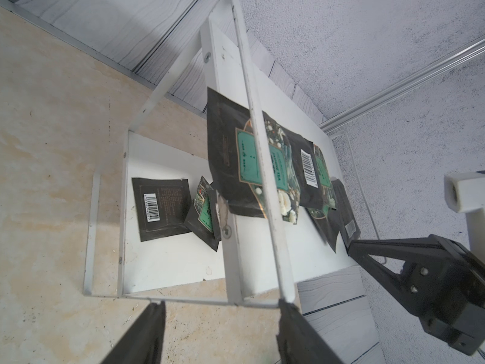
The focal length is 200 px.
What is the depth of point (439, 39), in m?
0.529
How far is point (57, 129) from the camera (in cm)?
36.6
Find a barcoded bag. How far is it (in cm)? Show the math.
Pixel: (161, 196)
Edges: (136, 209), (191, 202)
Size in pixels = sqrt((191 - 136)^2 + (209 - 202)^2) = 55 px
True size: about 8.2 cm
Distance from the camera = focal length * true size / size in pixels = 200 * 8.2 / 55 = 29.8 cm
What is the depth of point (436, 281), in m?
0.181
